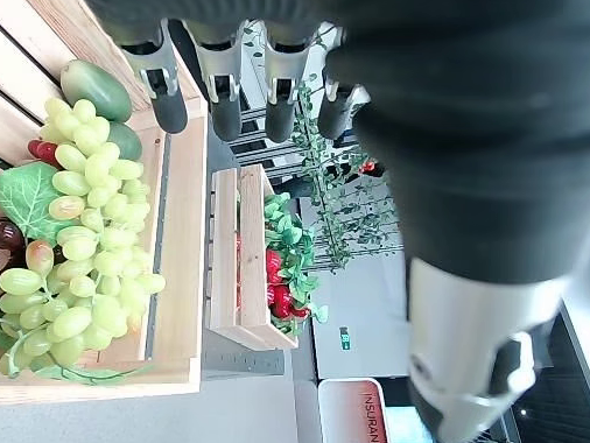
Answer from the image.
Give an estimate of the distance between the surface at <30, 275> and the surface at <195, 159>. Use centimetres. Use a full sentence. The distance separating the surface at <30, 275> and the surface at <195, 159> is roughly 24.6 cm.
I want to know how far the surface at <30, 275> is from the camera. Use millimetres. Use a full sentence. The camera sees the surface at <30, 275> at a depth of 218 mm.
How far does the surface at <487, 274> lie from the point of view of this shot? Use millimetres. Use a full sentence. Looking through the camera, the surface at <487, 274> is about 64 mm away.
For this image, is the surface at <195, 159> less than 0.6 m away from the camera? Yep
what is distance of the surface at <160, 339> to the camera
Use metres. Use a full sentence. The surface at <160, 339> appears at a camera distance of 0.322 m.
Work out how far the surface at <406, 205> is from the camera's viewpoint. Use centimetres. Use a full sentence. The estimated depth of the surface at <406, 205> from the camera is 6.8 cm.
